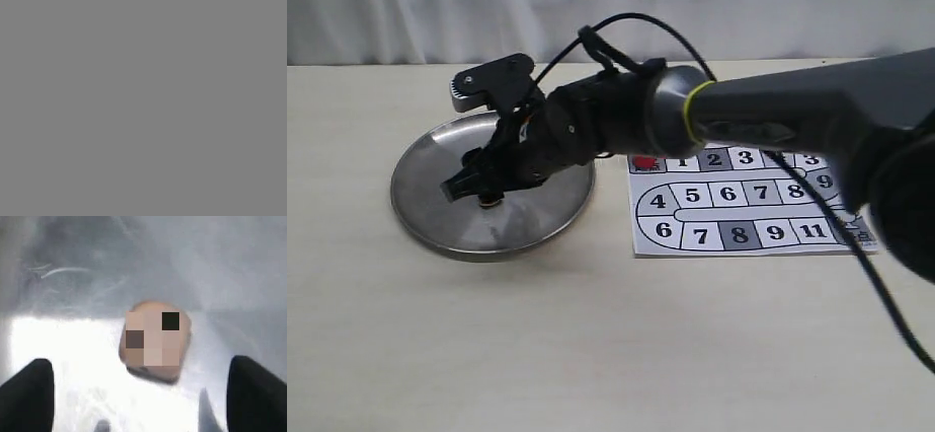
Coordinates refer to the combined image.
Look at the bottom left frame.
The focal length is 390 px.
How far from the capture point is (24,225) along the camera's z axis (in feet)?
0.730

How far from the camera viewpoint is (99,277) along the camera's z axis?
0.216 metres

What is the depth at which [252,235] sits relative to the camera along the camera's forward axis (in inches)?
8.75

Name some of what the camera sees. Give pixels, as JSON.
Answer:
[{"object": "die", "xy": [157, 339]}]

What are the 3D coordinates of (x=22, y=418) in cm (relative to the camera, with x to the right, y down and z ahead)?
(-2.8, 2.2, 9.2)

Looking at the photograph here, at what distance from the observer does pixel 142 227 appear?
0.741ft

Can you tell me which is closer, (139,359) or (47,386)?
(47,386)

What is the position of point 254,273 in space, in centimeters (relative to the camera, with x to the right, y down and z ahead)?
(6.1, -2.8, 21.5)

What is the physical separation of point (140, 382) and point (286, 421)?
11.8 cm

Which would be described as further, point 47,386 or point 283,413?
point 47,386

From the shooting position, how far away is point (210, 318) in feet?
0.682

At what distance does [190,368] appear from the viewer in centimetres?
19.9

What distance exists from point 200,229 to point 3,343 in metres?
0.127

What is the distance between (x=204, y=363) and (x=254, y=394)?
0.101 metres

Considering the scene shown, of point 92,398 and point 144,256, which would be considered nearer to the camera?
point 92,398

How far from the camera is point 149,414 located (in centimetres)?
19.2

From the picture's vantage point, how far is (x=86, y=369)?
0.199 metres

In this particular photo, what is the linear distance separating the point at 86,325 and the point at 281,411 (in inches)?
5.32
